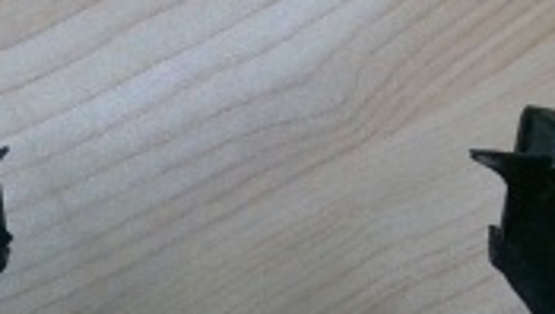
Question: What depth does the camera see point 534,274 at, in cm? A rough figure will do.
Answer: The z-distance from the camera to point 534,274 is 9 cm.

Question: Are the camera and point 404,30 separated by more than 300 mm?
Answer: no

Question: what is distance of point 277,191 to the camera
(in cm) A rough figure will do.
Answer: The estimated depth of point 277,191 from the camera is 14 cm.

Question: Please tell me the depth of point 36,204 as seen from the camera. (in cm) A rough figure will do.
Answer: Point 36,204 sits 13 cm from the camera.

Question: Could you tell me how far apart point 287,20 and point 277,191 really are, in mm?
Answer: The distance of point 287,20 from point 277,191 is about 41 mm.

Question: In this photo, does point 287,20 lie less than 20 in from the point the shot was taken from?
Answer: yes

